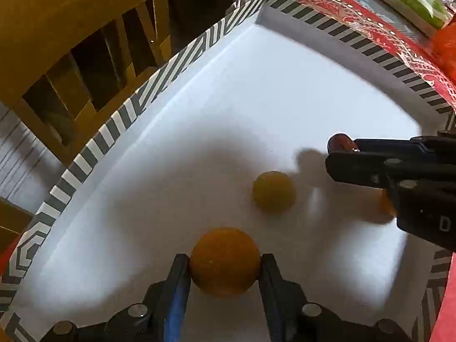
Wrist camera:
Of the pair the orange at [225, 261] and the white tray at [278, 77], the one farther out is the white tray.
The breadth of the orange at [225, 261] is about three centimetres.
